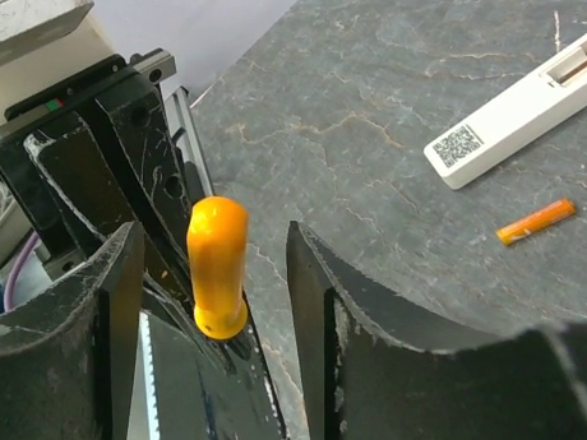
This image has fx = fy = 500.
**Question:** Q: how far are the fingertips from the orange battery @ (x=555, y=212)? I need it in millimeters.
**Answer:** 237 millimeters

